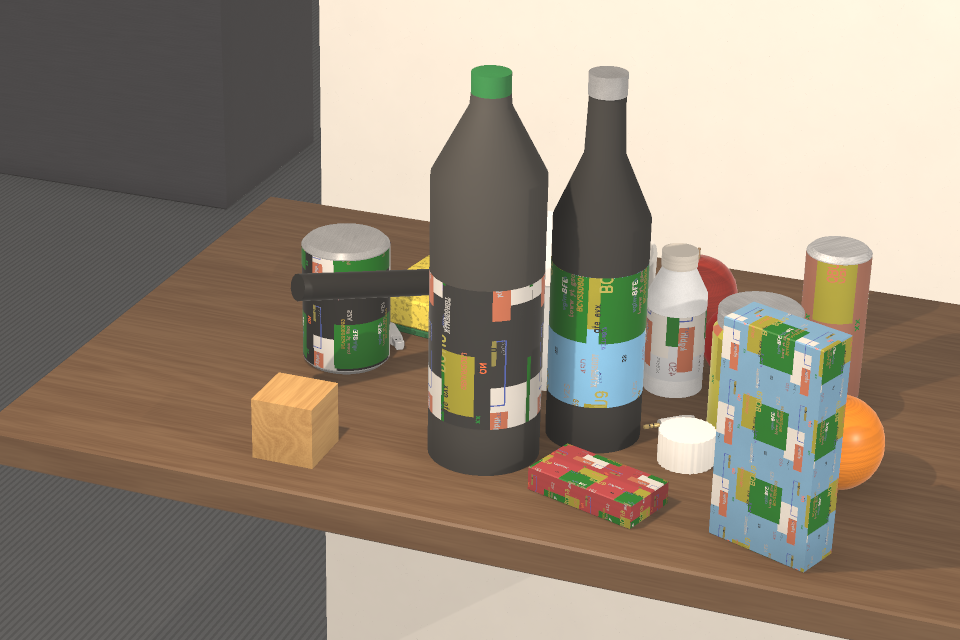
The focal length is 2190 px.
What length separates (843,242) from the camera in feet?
5.82

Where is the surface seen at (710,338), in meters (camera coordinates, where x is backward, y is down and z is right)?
(-1.819, 0.015, 0.191)

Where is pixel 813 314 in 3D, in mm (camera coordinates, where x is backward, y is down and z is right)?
(-1771, -4, 270)

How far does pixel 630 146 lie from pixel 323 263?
51.8 centimetres

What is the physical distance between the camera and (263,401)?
5.511ft

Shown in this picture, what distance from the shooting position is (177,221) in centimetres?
446.8

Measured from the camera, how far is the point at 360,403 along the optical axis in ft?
5.88

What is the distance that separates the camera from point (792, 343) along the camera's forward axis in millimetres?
1505

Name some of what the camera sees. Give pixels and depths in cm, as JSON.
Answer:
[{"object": "cube", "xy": [294, 420], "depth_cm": 167.7}, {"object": "can", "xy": [346, 321], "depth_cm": 181.5}]

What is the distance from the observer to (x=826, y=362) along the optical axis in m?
1.50

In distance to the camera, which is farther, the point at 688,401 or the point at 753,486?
the point at 688,401

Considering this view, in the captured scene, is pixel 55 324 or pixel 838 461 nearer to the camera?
pixel 838 461

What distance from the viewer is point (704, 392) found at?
5.977 ft

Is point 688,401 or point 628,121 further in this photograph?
point 628,121

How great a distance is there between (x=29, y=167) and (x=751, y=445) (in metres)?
3.33

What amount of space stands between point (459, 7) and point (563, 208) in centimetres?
61.1

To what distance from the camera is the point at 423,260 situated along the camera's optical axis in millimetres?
1981

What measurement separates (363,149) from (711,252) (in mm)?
388
